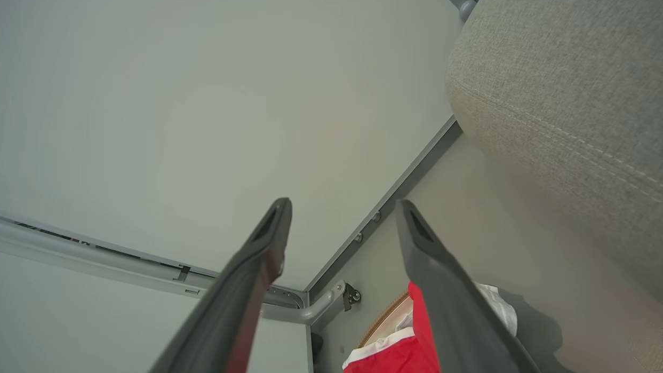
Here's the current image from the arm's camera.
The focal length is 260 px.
hey which is further back, the spot at pixel (449,175) or the spot at pixel (628,167)
1. the spot at pixel (449,175)
2. the spot at pixel (628,167)
Answer:
1
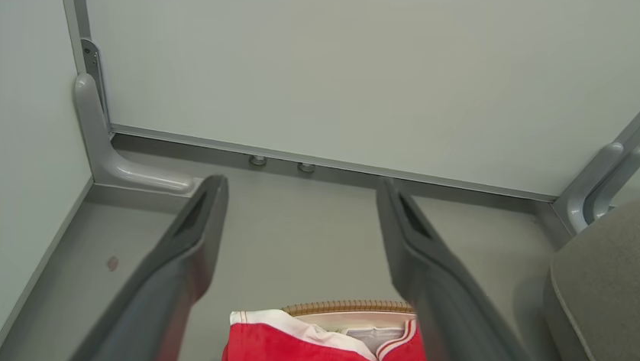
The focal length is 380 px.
hey which is further back, the spot at pixel (292,283) or the spot at pixel (542,240)
1. the spot at pixel (292,283)
2. the spot at pixel (542,240)
Answer:
2
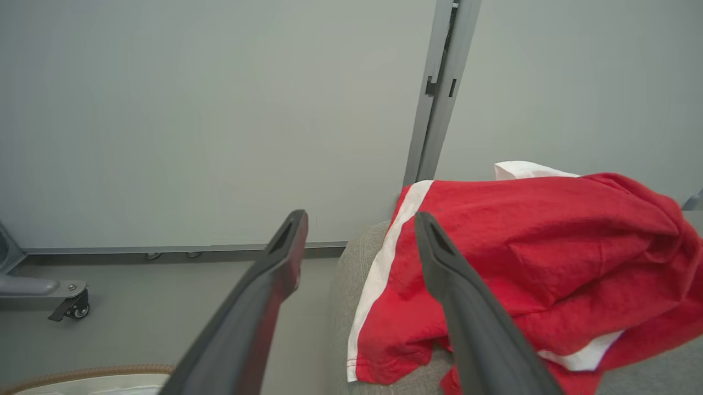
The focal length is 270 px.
hey which is further back, the spot at pixel (552,198) or the spot at pixel (140,141)
1. the spot at pixel (140,141)
2. the spot at pixel (552,198)
Answer:
1
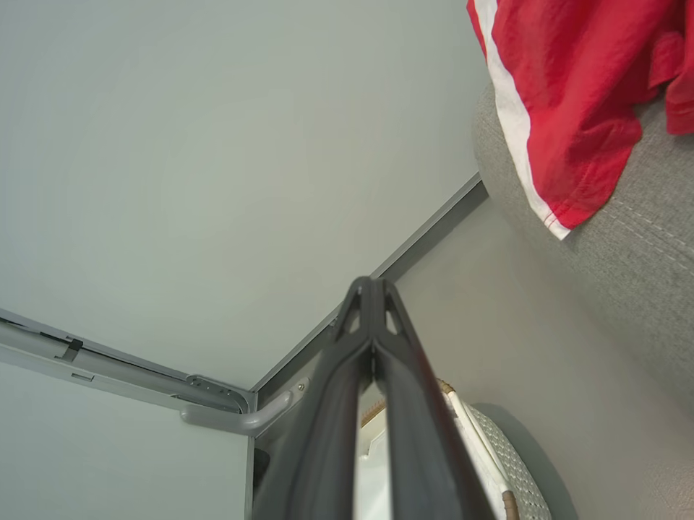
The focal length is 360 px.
hey which is further back, the spot at pixel (362,62) or the spot at pixel (676,284)
1. the spot at pixel (362,62)
2. the spot at pixel (676,284)
Answer:
1
